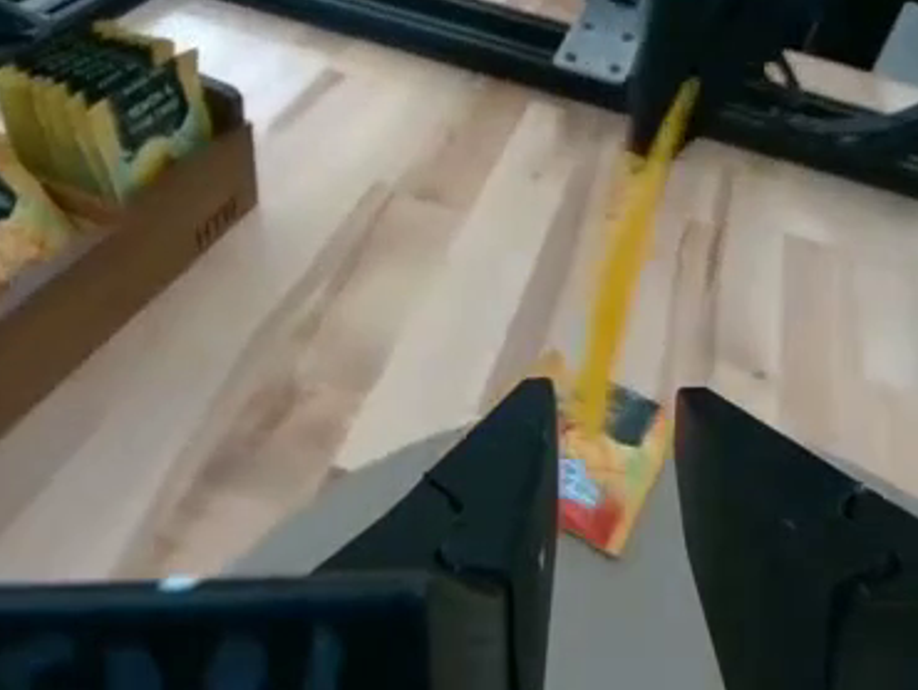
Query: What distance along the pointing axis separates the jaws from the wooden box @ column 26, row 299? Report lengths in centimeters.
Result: Approx. 17.0cm
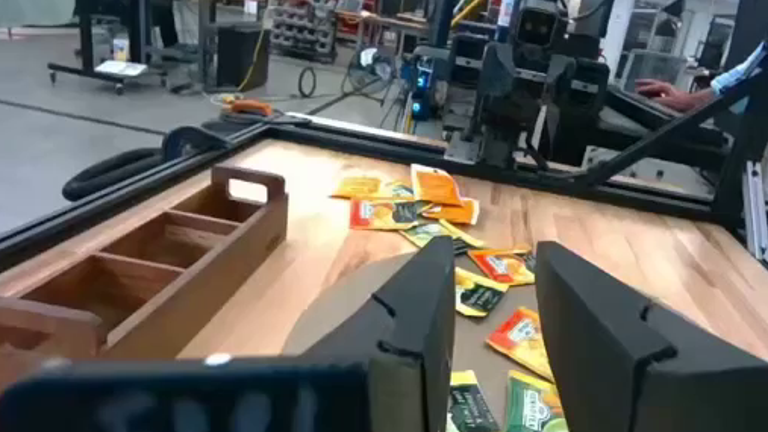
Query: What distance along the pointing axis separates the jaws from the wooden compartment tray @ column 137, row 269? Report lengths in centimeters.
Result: Approx. 17.0cm
